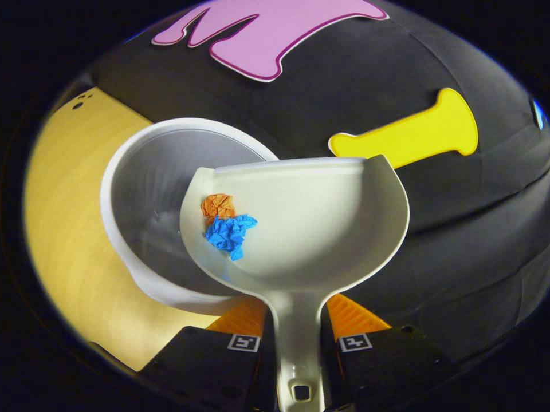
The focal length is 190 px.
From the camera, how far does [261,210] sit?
6.70 inches

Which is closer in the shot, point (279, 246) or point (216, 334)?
point (216, 334)

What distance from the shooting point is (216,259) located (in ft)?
0.462

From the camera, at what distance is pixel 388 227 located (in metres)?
0.131

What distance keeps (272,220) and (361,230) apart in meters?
0.081

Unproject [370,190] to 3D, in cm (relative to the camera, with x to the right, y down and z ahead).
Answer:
(9.2, -1.7, 15.8)

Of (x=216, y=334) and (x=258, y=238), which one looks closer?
(x=216, y=334)

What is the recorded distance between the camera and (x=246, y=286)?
4.48 inches

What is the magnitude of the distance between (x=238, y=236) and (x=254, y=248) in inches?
0.75

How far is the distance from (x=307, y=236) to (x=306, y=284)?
47mm

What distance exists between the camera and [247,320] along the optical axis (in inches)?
3.38

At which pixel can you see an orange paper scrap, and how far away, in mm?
(218, 206), 170 mm

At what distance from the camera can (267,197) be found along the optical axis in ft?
0.569

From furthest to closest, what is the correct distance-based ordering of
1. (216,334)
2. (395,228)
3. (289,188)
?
(289,188) > (395,228) > (216,334)

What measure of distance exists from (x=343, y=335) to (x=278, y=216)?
0.401ft

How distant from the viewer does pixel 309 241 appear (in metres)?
0.152

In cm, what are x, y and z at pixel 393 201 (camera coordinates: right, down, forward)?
(10.4, -0.6, 13.7)

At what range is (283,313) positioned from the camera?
0.310 ft

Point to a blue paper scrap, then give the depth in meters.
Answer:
(230, 233), 0.158 meters

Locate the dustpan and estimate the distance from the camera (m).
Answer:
(324, 240), 0.151 m
